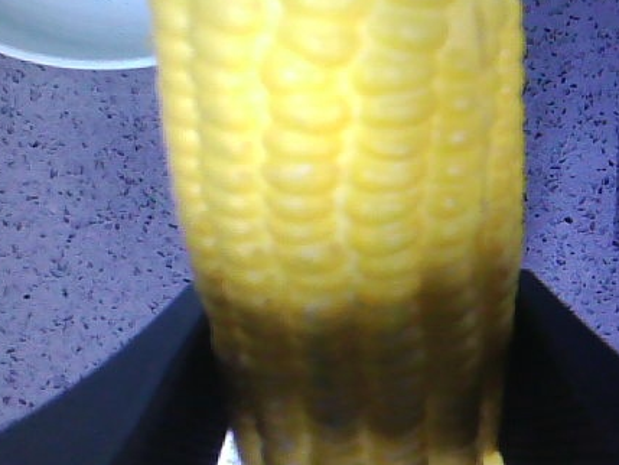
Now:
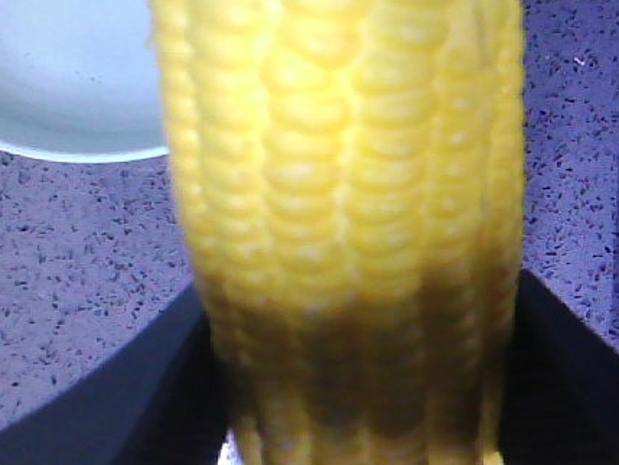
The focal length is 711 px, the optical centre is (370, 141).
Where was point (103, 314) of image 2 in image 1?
[113, 227]
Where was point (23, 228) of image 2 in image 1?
[35, 145]
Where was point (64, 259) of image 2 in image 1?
[75, 174]
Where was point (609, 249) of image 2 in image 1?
[612, 162]
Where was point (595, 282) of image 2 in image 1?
[598, 195]
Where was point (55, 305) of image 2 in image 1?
[66, 219]
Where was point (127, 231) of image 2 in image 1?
[137, 147]
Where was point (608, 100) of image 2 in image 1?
[612, 17]
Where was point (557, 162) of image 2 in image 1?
[562, 78]
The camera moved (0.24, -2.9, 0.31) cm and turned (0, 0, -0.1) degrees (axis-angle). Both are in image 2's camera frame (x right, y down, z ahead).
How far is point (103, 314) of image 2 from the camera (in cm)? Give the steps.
Same point in image 1: (113, 227)
Lens distortion: small
Corrected for the turn = (113, 227) rotated by (0, 0, 0.1) degrees = (113, 227)
Parallax in y = 227 − 314 = -87 px
Pixels from centre = 227 − 141 = 86 px
Depth = (focal length × move down − pixels from centre × move ahead) ÷ parallax = (711 × (-2.9) − 86 × 0.31) ÷ (-87) = (-2061.9 − 26.66) ÷ (-87) = -2088.56 ÷ (-87) = 24.0 cm
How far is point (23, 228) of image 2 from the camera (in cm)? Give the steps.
Same point in image 1: (35, 145)
Lens distortion: small
Corrected for the turn = (35, 145) rotated by (0, 0, 0.1) degrees = (35, 144)
Parallax in y = 144 − 228 = -84 px
Pixels from centre = 144 − 141 = 3 px
Depth = (focal length × move down − pixels from centre × move ahead) ÷ parallax = (711 × (-2.9) − 3 × 0.31) ÷ (-84) = (-2061.9 − 0.93) ÷ (-84) = -2062.83 ÷ (-84) = 24.6 cm
